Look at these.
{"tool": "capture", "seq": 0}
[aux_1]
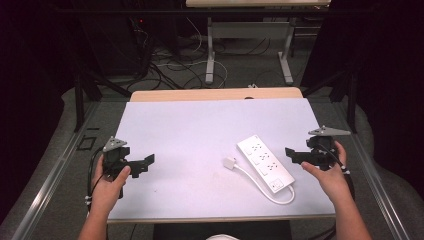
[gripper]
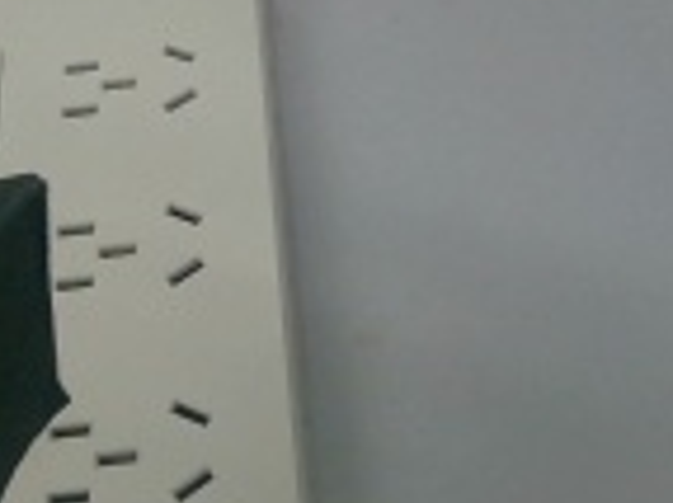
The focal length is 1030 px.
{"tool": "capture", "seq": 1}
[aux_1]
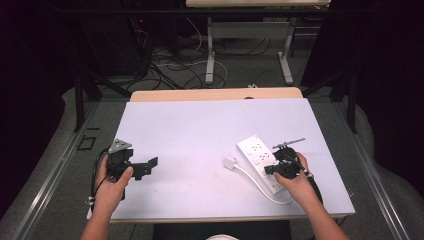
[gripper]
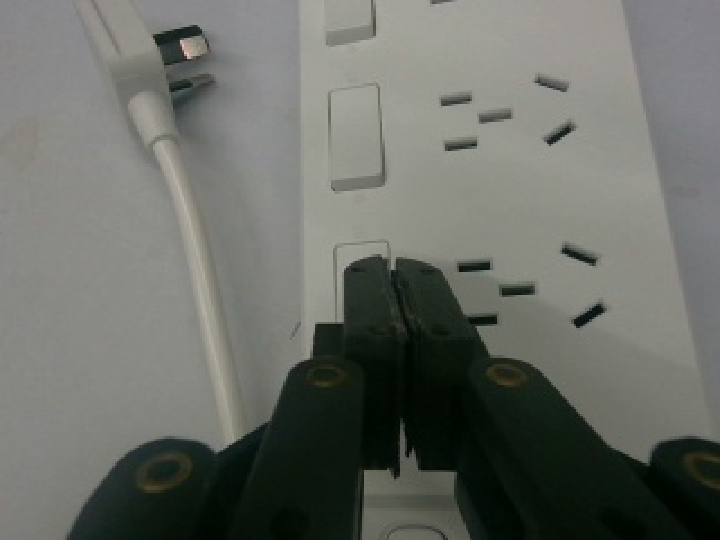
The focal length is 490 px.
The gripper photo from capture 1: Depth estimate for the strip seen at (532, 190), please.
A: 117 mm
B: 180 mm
A: 117 mm
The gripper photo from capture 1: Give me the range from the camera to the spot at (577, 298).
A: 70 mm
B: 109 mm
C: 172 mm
B: 109 mm
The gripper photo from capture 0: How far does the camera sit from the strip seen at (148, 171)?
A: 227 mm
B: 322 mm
A: 227 mm
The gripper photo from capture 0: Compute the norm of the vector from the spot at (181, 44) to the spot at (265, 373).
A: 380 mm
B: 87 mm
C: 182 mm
B: 87 mm
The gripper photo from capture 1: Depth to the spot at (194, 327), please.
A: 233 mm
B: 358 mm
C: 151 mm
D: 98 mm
C: 151 mm
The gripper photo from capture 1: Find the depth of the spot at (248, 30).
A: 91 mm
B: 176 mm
B: 176 mm
